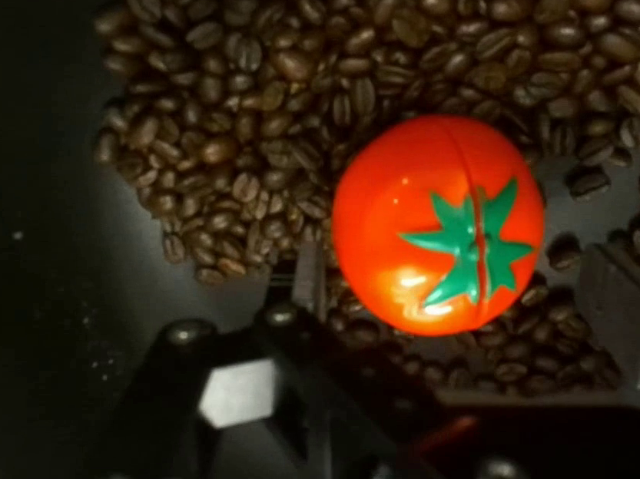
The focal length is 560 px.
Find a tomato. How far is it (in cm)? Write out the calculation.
Pixel: (431, 228)
Edge pixels: (377, 137), (499, 315)
Span in pixels = sqrt((499 - 377)**2 + (315 - 137)**2) = 216 px
True span ~ 5.6 cm
Depth = focal length * true span / span in pixels = 560 * 5.6 / 216 = 14.5 cm
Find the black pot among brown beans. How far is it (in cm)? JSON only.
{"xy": [285, 67], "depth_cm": 15.9}
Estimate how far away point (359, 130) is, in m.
0.165
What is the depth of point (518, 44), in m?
0.152
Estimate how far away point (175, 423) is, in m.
0.088
